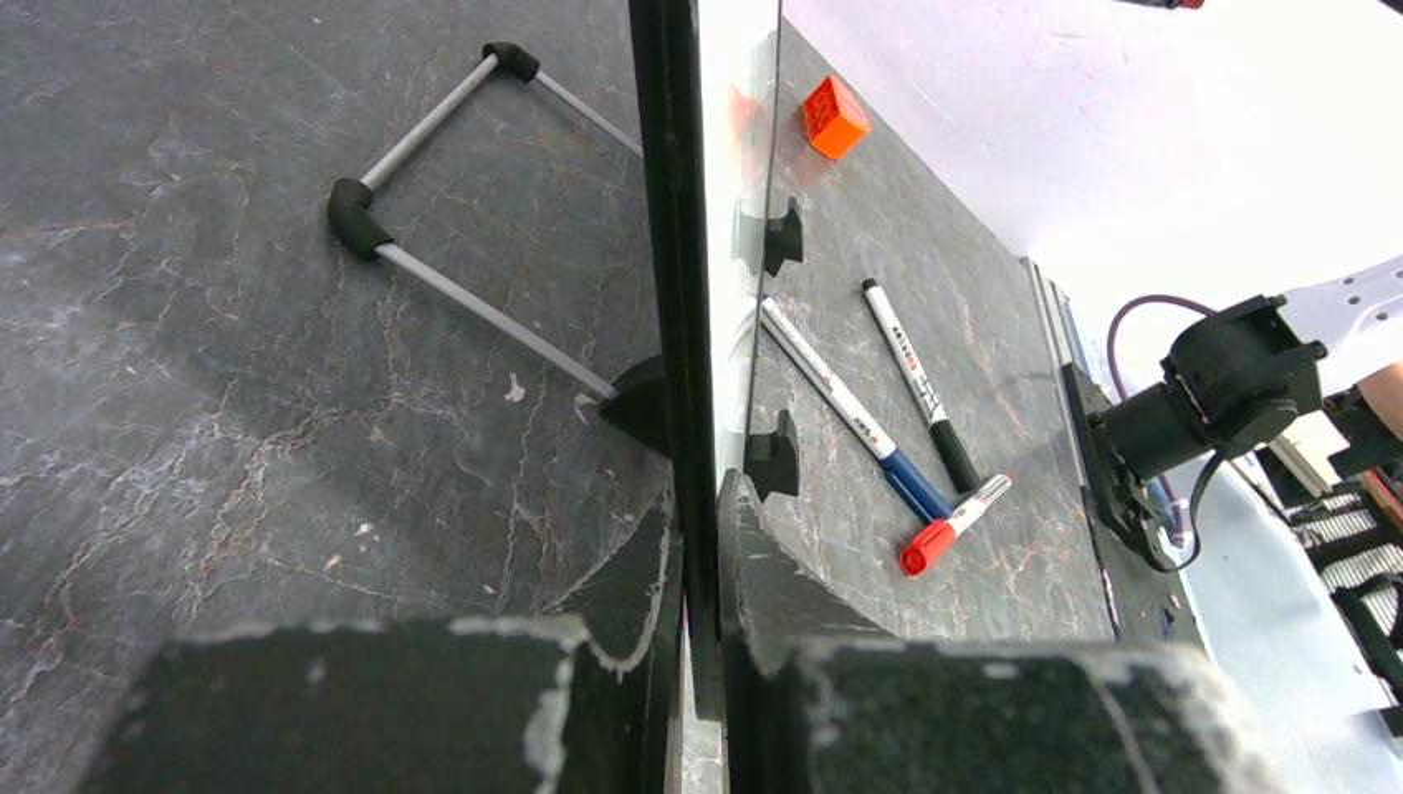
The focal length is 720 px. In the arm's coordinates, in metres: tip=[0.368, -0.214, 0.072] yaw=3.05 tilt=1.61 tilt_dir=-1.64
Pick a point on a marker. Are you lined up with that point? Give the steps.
Marker: pixel (962, 470)
Going straight down, the gripper lands at: (561, 605)
Offset right in the image ~ 0.217 m
Offset up in the image ~ 0.140 m
Image right, in the arm's axes = (cos(yaw), sin(yaw)) = (cos(3.05), sin(3.05)) = (-0.996, 0.091)
Image up, in the arm's axes = (-sin(yaw), cos(yaw)) = (-0.091, -0.996)
Move = offset right * image right + offset up * image up = 0.217 * (-0.996, 0.091) + 0.140 * (-0.091, -0.996) = (-0.229, -0.120) m
New position = tip + move = (0.368, -0.214) + (-0.229, -0.120) = (0.139, -0.334) m
Length of the move = sqrt((-0.229)**2 + (-0.120)**2) = 0.259 m
Lined up (within 0.02 m)? 0.259 >= 0.02, so no
